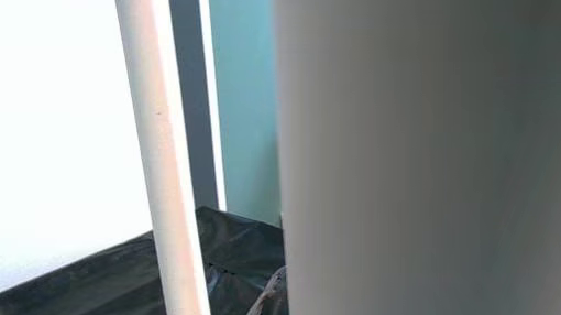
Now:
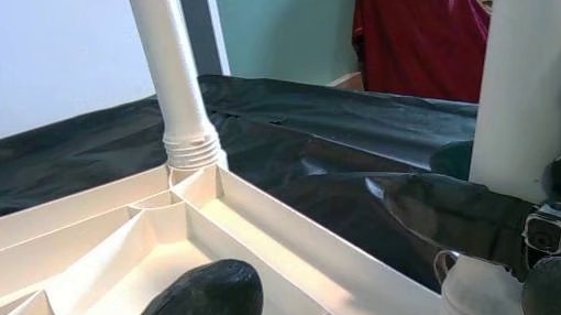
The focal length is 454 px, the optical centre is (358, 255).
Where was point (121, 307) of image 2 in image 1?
out of view
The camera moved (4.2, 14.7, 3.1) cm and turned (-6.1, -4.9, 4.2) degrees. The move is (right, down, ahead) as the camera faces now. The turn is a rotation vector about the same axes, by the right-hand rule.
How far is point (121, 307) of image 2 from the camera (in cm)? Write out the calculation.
Match in image 1: out of view, so can't triangulate
Depth by eye ≈ 26.6 cm
